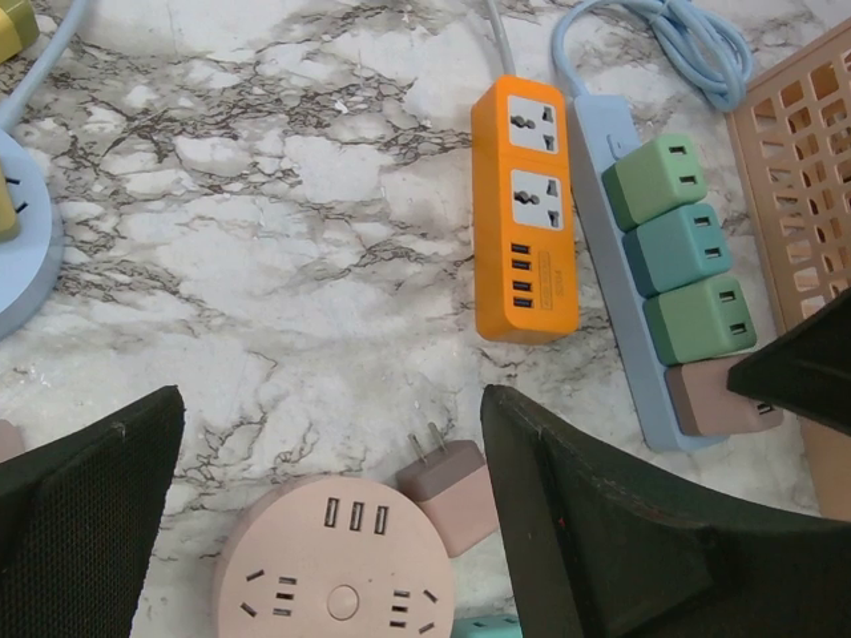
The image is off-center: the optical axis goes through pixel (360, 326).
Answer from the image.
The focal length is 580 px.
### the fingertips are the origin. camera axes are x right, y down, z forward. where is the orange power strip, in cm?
(10.1, -11.2, 18.5)

